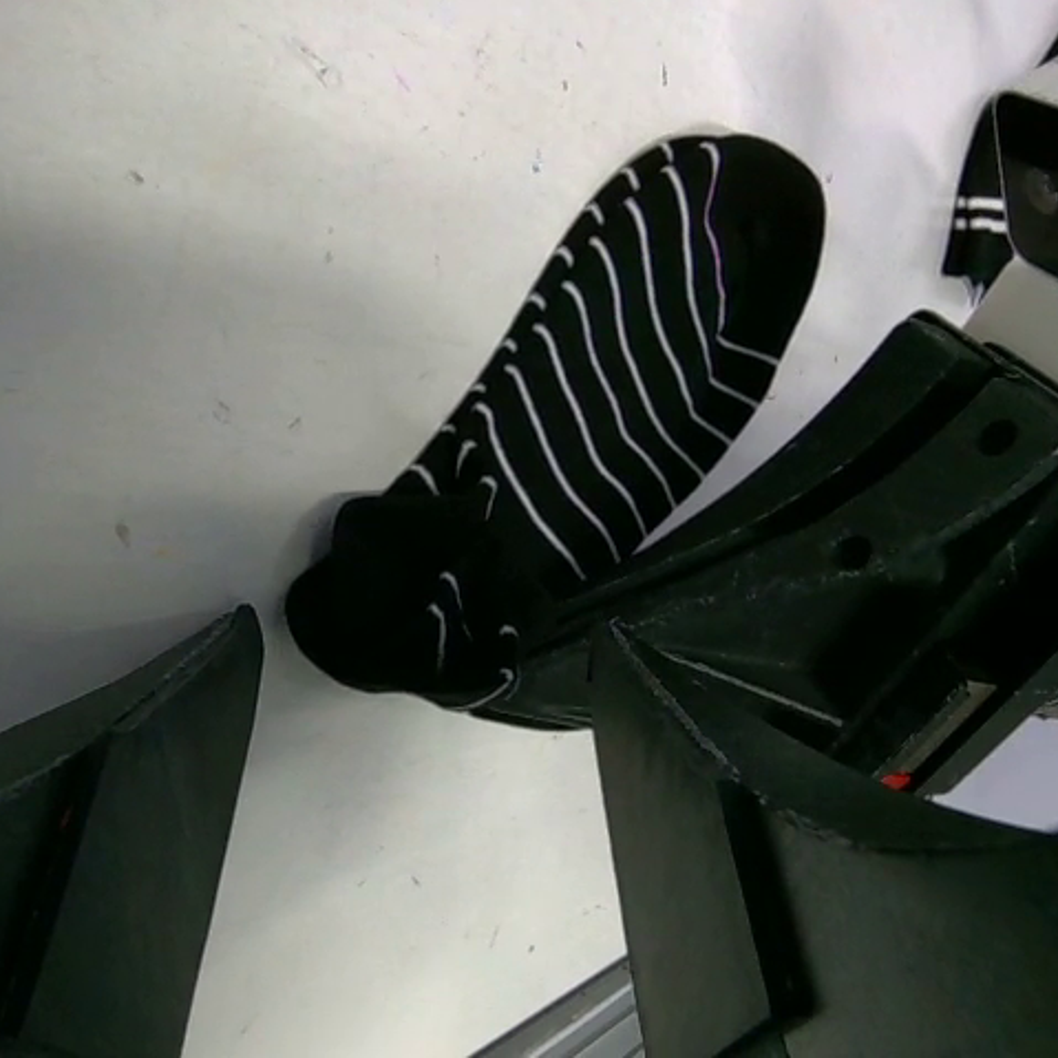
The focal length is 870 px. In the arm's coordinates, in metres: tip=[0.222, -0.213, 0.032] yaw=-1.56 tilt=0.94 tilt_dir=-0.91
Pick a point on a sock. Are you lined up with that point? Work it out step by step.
Sock: at (632, 363)
Where the gripper would land if lowered vertically: (359, 607)
Offset right in the image ≈ 0.089 m
Offset up in the image ≈ 0.033 m
Image right, in the arm's axes = (cos(yaw), sin(yaw)) = (cos(-1.56), sin(-1.56)) = (0.011, -1.000)
Image up, in the arm's axes = (-sin(yaw), cos(yaw)) = (1.000, 0.011)
Move = offset right × image right + offset up × image up = 0.089 × (0.011, -1.000) + 0.033 × (1.000, 0.011) = (0.034, -0.089) m
Goal = tip + move = (0.222, -0.213) + (0.034, -0.089) = (0.256, -0.302) m
Length of the move = √(0.034² + (-0.089)²) = 0.095 m
Lined up (within 0.02 m)? 0.095 ≥ 0.02, so no
